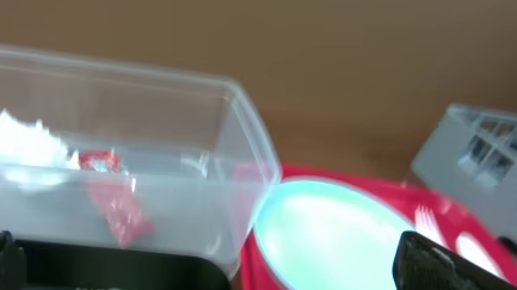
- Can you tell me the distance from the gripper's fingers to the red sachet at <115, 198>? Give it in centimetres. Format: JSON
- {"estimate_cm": 18.1}
